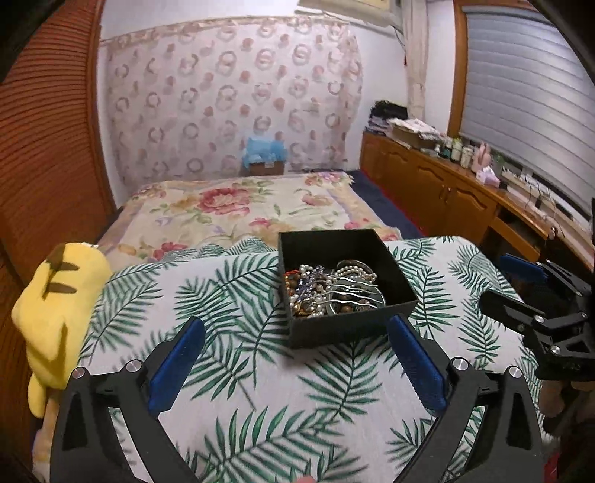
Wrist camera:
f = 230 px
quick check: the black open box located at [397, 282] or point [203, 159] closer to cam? the black open box located at [397, 282]
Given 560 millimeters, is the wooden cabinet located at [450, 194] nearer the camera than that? no
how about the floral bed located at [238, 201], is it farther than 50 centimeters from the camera yes
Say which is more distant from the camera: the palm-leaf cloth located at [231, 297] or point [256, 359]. the palm-leaf cloth located at [231, 297]
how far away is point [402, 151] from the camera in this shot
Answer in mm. around 1566 millimeters
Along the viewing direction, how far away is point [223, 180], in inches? around 50.1 inches
